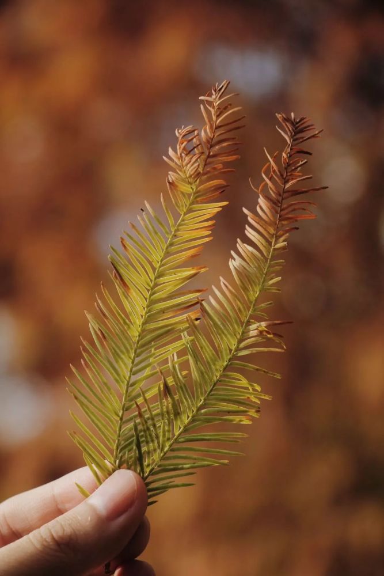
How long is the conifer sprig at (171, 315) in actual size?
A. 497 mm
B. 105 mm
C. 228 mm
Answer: B. 105 mm
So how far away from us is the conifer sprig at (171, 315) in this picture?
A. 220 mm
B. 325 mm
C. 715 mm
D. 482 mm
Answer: A. 220 mm
